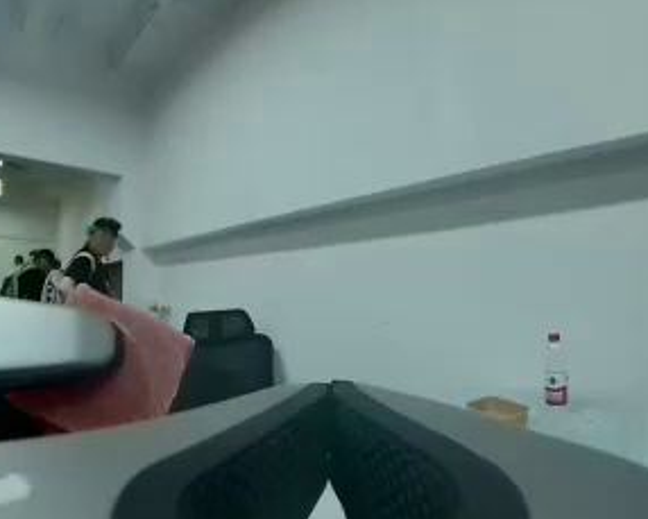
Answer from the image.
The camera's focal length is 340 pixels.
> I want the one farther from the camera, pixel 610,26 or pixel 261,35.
pixel 261,35
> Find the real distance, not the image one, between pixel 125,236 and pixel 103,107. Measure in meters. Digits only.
1.23
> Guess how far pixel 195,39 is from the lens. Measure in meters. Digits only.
2.41
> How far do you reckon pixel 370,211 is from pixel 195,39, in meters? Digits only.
2.24
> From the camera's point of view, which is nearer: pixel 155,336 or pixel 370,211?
pixel 155,336
